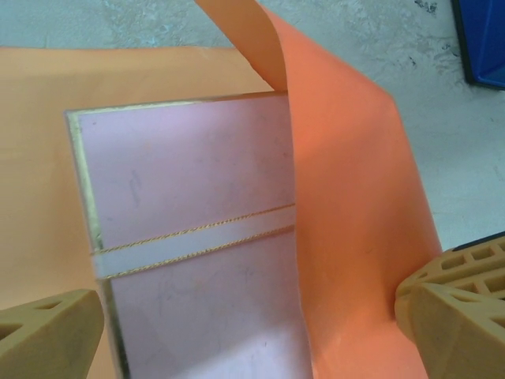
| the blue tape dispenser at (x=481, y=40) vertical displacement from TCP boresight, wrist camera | Up 70 millimetres. |
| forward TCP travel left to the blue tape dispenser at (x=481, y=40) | 256 millimetres. |
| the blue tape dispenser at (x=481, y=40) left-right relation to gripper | Right. |
